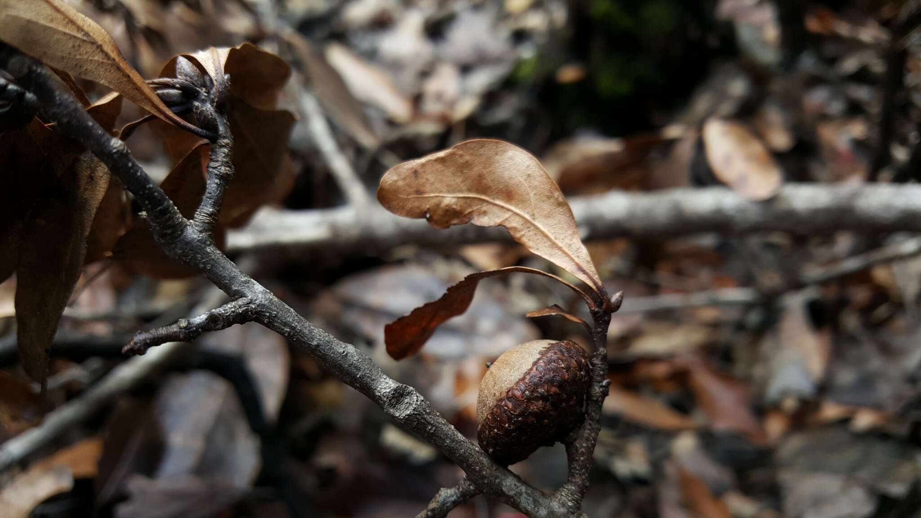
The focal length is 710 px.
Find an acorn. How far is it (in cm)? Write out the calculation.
Pixel: (531, 398)
Edge pixels: (486, 453), (578, 344)
Apparent span = √((578 − 486)² + (453 − 344)²) = 143 px
Actual span ≈ 1.4 cm
Distance from the camera = focal length × actual span ÷ apparent span = 710 × 1.4 ÷ 143 = 7.0 cm
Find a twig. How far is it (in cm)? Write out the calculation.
Pixel: (276, 311)
Edge pixels: (0, 63), (576, 514)
Apparent span = √((576 − 0)² + (514 − 63)²) = 732 px
Actual span ≈ 6.9 cm
Distance from the camera = focal length × actual span ÷ apparent span = 710 × 6.9 ÷ 732 = 6.7 cm
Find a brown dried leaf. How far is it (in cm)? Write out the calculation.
Pixel: (492, 200)
Edge pixels: (398, 165), (601, 279)
Apparent span = √((601 − 398)² + (279 − 165)²) = 233 px
Actual span ≈ 2.4 cm
Distance from the camera = focal length × actual span ÷ apparent span = 710 × 2.4 ÷ 233 = 7.3 cm
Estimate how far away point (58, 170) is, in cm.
7.4
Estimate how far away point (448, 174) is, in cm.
7.4
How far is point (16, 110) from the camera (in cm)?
6.5
